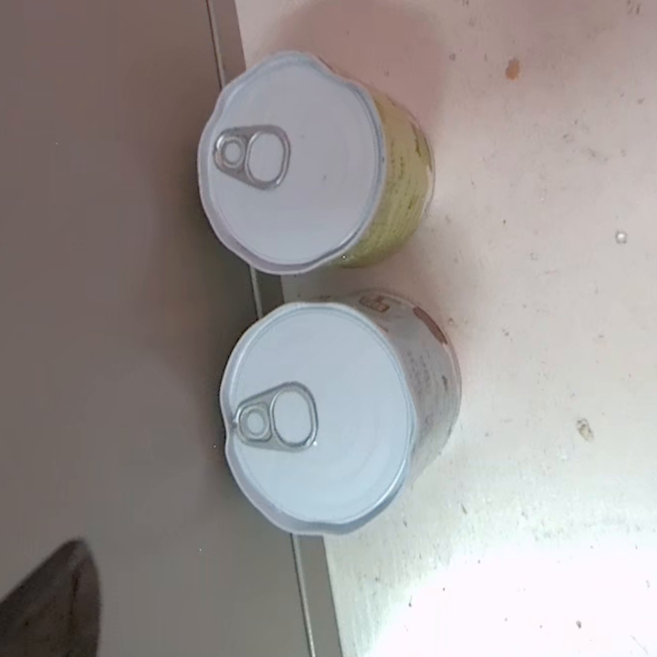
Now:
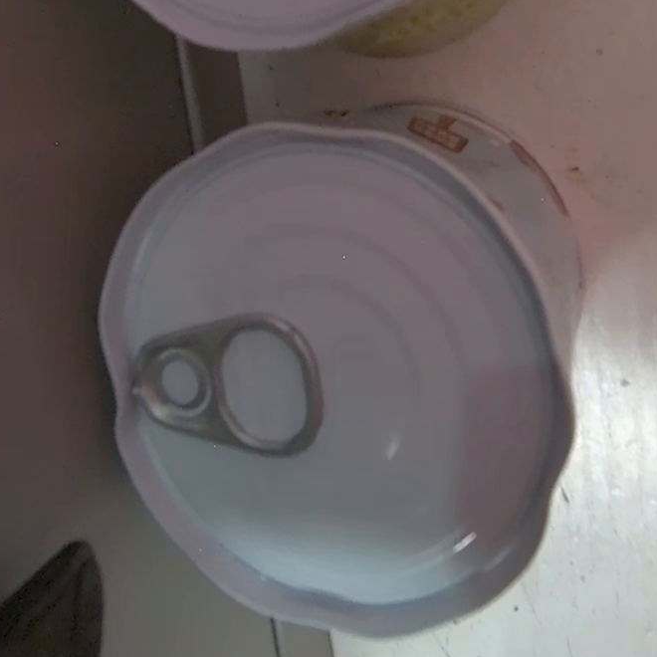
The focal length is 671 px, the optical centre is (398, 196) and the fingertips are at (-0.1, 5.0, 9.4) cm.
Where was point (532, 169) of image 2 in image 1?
[423, 319]
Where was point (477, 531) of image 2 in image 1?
[383, 476]
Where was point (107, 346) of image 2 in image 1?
[222, 406]
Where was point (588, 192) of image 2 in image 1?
[458, 331]
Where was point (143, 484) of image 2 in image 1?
[235, 471]
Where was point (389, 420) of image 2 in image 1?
[344, 427]
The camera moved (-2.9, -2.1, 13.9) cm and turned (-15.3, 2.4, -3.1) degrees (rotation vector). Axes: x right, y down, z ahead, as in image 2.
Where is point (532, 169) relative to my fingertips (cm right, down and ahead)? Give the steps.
Match in image 1: (423, 319)
Lens distortion: small
Corrected for the turn = (423, 319) rotated by (15.3, -2.4, 3.1) degrees = (393, 139)
Shift in x = 393 - 532 = -139 px
Pixels from centre = 393 - 398 = -5 px
Depth = (focal length * move right - pixels from centre * move ahead) / shift = (671 * (-2.9) - (-5) * 13.9) / (-139) = (-1945.9 - (-69.5)) / (-139) = -1876.4 / (-139) = 13.5 cm
Right of the camera = (x - centre x) * depth / focal length = (532 - 398) * 13.5 / 671 = 2.7 cm
Down from the camera = (y - centre y) * depth / focal length = (169 - 196) * 13.5 / 671 = -0.5 cm
Offset = (right, down, depth) - fingertips = (2.7, -0.5, 13.5) - (-0.1, 5.0, 9.4) = (2.8, -5.5, 4.1) cm
Is that point where the fingertips would close? no
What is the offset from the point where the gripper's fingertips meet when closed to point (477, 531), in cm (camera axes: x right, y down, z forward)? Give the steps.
Match in image 1: (383, 476)
Lens distortion: small
Corrected for the turn = (383, 476) rotated by (15.3, -2.4, 3.1) degrees = (347, 281)
Shift in y = 281 - 531 = -250 px
Pixels from centre = 281 - 196 = 85 px
Depth = (focal length * move down - pixels from centre * move ahead) / shift = (671 * (-2.1) - 85 * 13.9) / (-250) = (-1409.1 - 1181.5) / (-250) = -2590.6 / (-250) = 10.4 cm
Right of the camera: about 1.2 cm
Down from the camera: about 4.9 cm
Offset = (right, down, depth) - fingertips = (1.2, 4.9, 10.4) - (-0.1, 5.0, 9.4) = (1.3, -0.1, 1.0) cm
Is that point where the fingertips would close? maybe
